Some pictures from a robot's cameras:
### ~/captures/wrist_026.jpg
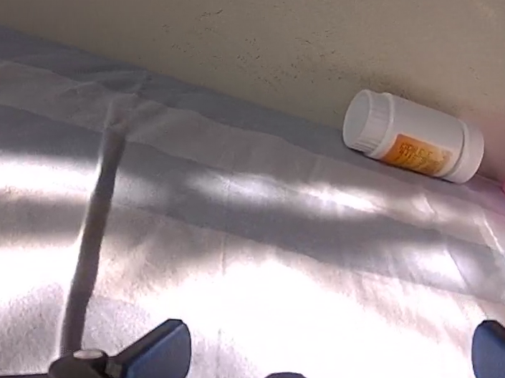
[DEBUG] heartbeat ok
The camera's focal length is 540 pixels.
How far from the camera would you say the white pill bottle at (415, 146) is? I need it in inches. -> 15.3
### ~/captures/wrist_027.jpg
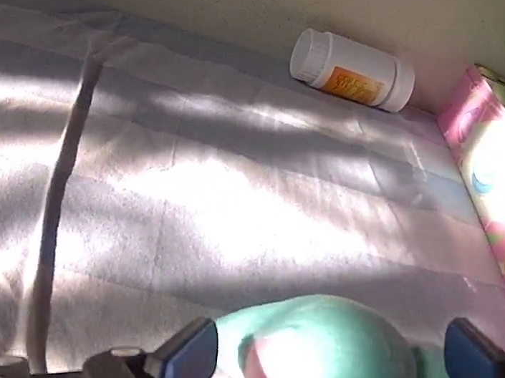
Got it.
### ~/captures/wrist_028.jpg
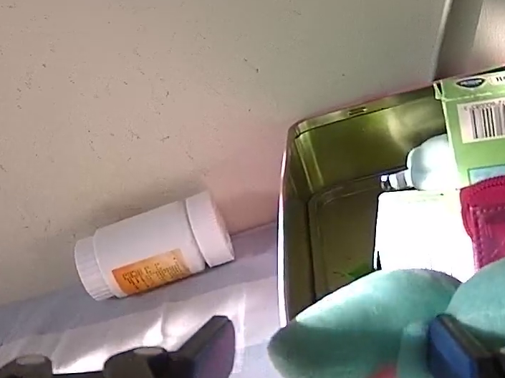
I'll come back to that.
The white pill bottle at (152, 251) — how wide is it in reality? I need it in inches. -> 2.0
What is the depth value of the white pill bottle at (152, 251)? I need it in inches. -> 13.0
